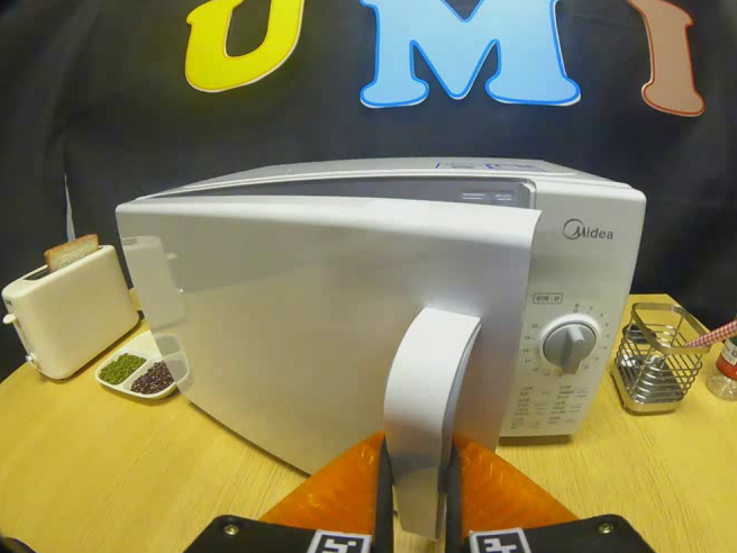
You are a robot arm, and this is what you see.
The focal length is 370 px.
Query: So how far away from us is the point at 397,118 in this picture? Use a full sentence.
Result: The image puts the point at 397,118 at a depth of 54.9 cm.
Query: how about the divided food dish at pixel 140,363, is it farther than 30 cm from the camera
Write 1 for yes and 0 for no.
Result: 1
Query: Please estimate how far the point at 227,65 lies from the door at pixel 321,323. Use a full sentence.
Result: distance from the point at 227,65 to the door at pixel 321,323 is roughly 69.4 cm
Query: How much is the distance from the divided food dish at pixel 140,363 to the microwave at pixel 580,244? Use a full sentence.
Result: Measured in 3D, the distance from the divided food dish at pixel 140,363 to the microwave at pixel 580,244 is 53.3 cm.
